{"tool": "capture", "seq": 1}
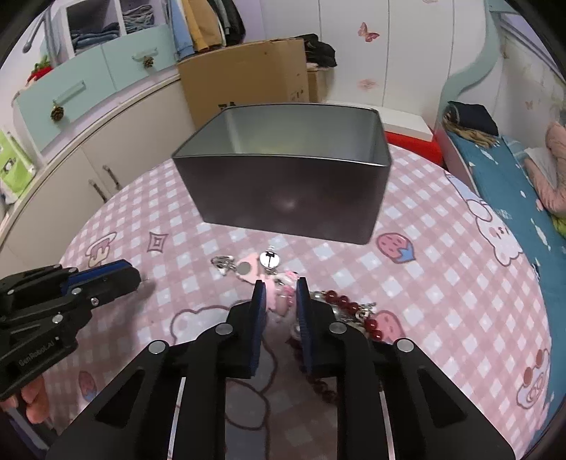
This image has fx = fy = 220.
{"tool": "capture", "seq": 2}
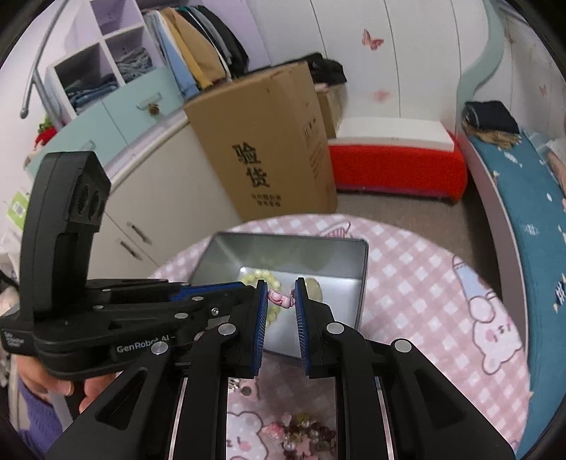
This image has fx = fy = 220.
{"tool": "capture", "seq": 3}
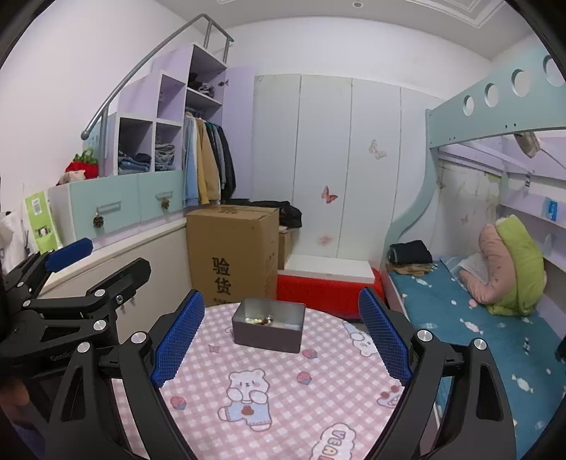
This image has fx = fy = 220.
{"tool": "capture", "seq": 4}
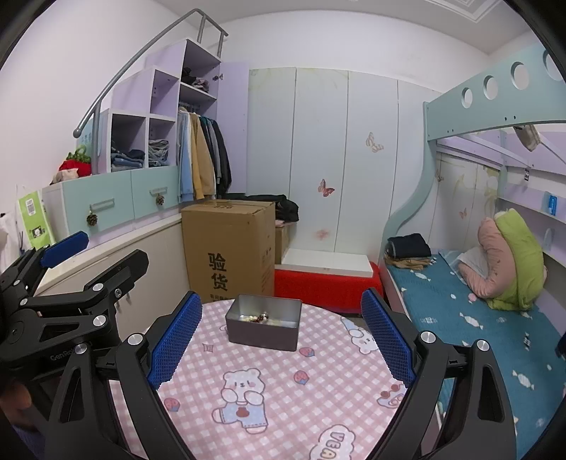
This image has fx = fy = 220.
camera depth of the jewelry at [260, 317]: 48 centimetres.
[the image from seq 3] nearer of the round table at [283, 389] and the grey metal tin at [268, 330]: The round table.
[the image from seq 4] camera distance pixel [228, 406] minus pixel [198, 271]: -92 centimetres.
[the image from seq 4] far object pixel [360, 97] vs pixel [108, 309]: Pixel [360, 97].
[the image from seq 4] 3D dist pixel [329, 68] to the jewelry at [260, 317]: 175 centimetres.
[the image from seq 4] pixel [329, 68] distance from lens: 130 centimetres.
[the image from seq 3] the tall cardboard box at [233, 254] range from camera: 111 centimetres.
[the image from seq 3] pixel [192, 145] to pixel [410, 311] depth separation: 21 centimetres.
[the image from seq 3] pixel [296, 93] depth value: 146 centimetres.
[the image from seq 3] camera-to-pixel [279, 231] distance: 146 centimetres.
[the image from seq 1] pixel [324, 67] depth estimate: 91 centimetres.
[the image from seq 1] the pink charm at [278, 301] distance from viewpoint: 13 centimetres.
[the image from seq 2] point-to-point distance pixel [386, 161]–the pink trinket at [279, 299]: 109 centimetres.
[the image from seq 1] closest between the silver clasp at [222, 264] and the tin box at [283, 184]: The tin box.
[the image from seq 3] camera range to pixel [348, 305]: 144 centimetres.
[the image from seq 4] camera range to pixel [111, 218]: 76 centimetres.
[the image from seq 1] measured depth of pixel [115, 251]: 18 centimetres.
